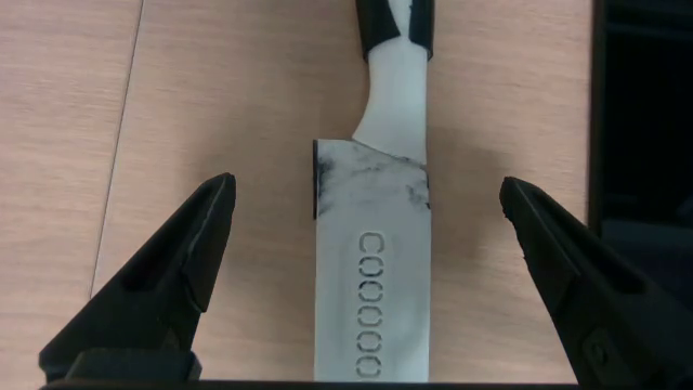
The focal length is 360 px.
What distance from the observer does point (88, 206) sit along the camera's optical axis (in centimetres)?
15.6

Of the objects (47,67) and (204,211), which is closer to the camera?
(204,211)

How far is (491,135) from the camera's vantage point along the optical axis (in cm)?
15.9

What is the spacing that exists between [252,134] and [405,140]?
0.068 metres

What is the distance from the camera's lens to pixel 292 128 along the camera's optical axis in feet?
0.514

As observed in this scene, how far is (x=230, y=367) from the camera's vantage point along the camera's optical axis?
153mm

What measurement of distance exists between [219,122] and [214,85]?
1.7 centimetres

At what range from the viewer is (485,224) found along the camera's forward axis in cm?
15.6

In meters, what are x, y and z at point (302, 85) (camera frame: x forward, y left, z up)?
(0.157, 0.019, 0.048)

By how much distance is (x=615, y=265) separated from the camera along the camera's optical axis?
8.3cm

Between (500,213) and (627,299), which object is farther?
(500,213)

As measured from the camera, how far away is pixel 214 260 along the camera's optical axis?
10.7cm

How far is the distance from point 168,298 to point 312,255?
0.081 m

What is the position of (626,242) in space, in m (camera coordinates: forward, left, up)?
(0.149, -0.119, -0.020)

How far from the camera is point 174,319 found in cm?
8.1

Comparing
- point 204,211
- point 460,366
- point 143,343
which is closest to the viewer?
point 143,343

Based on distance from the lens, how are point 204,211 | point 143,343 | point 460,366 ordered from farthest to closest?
point 460,366, point 204,211, point 143,343

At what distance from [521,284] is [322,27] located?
14.4 centimetres

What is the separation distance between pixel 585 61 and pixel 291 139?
136 millimetres

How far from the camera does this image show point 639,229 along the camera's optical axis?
150 mm

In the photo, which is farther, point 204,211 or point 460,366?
point 460,366

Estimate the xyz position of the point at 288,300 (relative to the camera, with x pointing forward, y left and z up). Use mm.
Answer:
(154, 25, -46)
